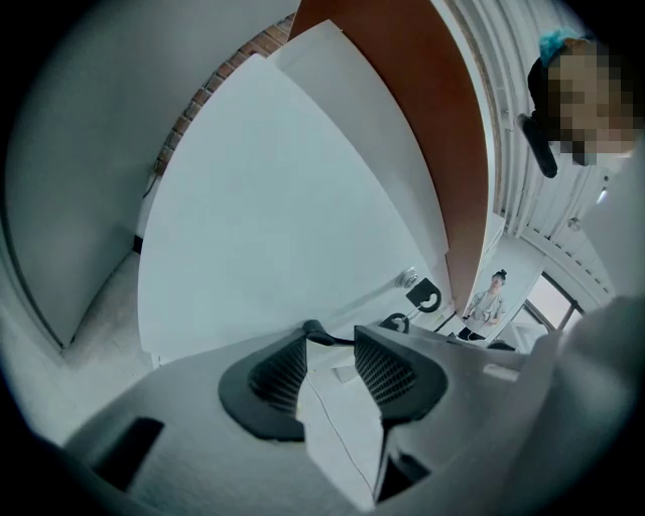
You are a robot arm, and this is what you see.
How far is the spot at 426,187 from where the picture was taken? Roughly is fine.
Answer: 13 centimeters.
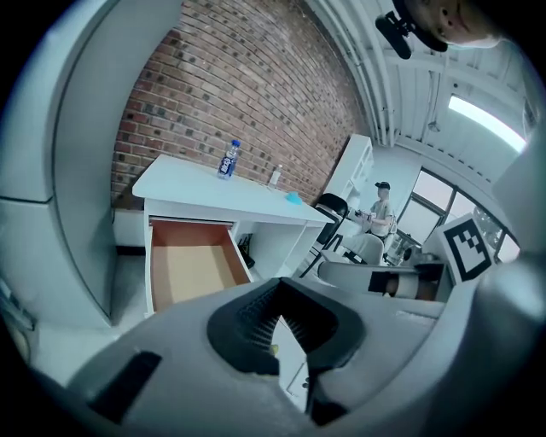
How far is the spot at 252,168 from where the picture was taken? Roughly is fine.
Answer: 98 centimeters.
